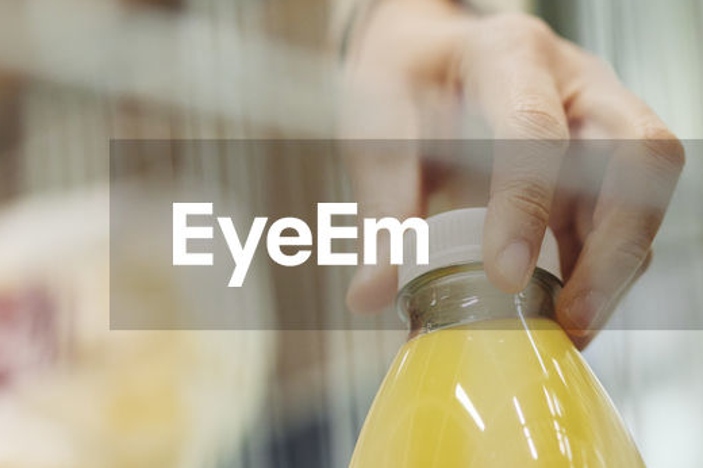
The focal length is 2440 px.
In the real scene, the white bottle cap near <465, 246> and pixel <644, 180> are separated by 63 mm, point to point.
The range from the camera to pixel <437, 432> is 654 mm.
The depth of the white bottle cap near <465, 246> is 670 mm.
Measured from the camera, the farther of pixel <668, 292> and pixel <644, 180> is pixel <668, 292>.
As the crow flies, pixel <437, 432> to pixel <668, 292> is 324 mm.
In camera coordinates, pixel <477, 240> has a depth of 668 mm.
